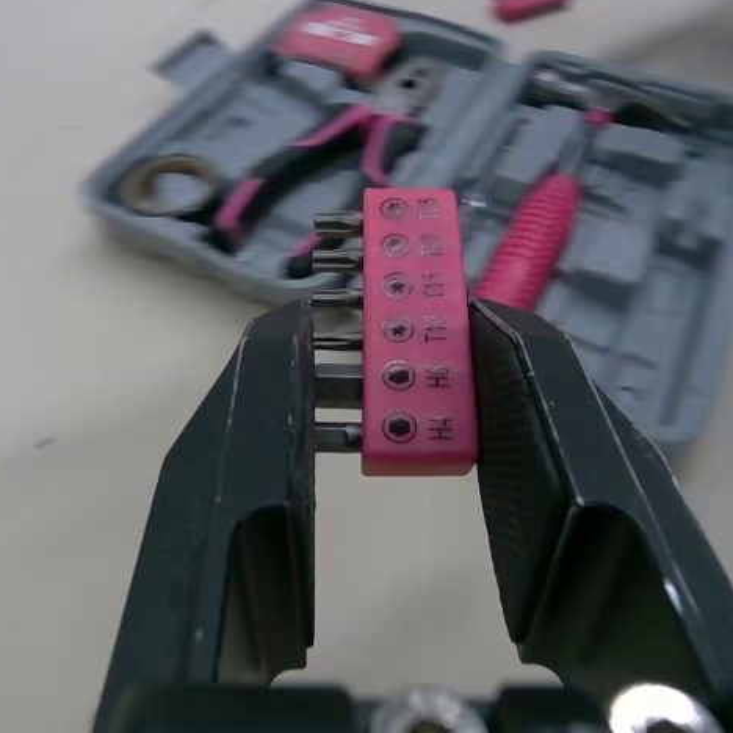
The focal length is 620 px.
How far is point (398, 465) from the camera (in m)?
0.08
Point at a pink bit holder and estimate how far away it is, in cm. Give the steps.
Position in the image: (417, 334)
Opposite edges: (364, 332), (469, 332)
Size in pixels = 469 - 364 = 105 px
Actual size ≈ 1.6 cm
Depth = focal length * actual size / size in pixels = 620 * 1.6 / 105 = 9.4 cm
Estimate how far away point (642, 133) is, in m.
0.28
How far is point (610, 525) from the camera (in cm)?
5.8
